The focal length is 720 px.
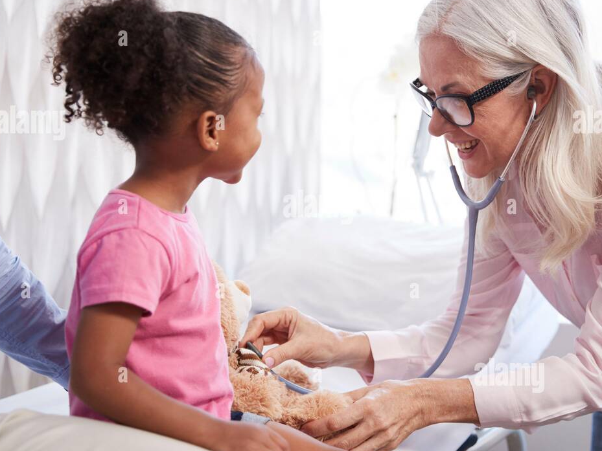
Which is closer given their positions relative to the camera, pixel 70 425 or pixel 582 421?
pixel 70 425

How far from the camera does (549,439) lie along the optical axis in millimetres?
2636

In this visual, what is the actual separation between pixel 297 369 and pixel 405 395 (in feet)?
0.99

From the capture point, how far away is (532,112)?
1.28 m

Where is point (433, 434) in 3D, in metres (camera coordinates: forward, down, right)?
(1.45, 0.43, 0.27)

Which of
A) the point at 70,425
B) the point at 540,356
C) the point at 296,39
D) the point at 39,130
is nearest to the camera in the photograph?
the point at 70,425

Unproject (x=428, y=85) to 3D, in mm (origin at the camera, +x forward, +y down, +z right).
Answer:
(1330, -260, 235)

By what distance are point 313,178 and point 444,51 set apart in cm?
158

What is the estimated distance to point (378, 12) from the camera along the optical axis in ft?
9.25

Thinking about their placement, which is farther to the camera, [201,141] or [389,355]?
[389,355]

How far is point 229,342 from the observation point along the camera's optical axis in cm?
134

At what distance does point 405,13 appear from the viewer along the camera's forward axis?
277 cm

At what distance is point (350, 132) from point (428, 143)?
0.50 metres

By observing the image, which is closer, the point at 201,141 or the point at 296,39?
the point at 201,141

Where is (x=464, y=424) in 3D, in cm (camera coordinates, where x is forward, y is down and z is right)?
(149, 42, 34)

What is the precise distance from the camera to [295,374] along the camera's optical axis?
4.85ft

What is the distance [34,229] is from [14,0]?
552 mm

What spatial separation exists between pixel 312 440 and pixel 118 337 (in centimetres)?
36

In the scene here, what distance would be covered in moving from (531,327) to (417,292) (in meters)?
0.34

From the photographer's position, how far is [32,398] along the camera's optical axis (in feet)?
5.44

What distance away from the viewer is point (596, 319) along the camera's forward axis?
50.1 inches

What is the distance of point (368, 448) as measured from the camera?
1.20 metres

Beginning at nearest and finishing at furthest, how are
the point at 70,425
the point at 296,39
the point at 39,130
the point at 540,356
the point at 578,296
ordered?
the point at 70,425 → the point at 578,296 → the point at 39,130 → the point at 540,356 → the point at 296,39
